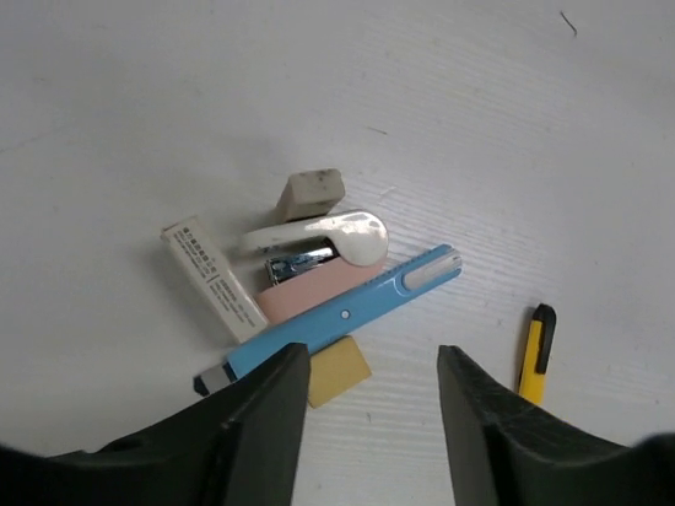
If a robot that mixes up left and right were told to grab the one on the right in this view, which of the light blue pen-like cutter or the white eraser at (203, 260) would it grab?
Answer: the white eraser
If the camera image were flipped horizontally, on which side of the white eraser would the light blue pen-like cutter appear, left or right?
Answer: left
